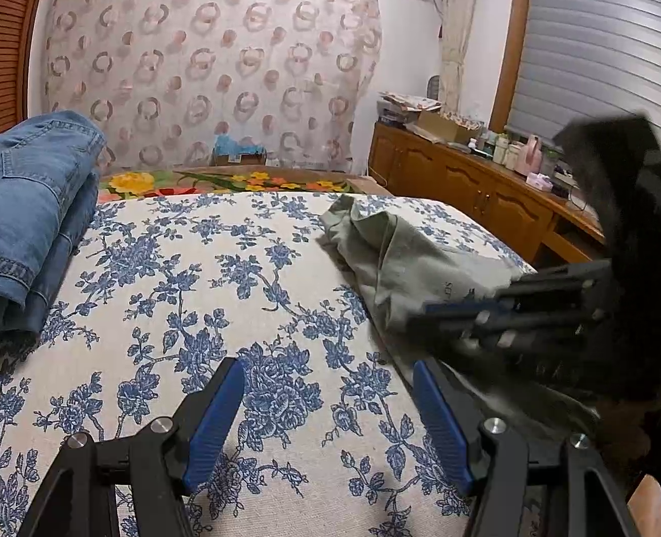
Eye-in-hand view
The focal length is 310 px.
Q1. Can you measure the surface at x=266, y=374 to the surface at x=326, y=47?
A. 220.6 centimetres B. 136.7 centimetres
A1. A

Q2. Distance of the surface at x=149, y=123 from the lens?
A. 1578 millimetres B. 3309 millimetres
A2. A

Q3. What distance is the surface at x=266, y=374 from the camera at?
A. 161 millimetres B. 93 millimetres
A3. A

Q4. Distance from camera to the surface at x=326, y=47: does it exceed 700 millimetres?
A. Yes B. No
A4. A

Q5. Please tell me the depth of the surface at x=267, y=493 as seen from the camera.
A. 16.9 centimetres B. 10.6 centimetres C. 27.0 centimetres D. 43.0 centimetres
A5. B

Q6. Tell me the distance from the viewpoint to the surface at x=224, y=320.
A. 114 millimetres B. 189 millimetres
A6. B

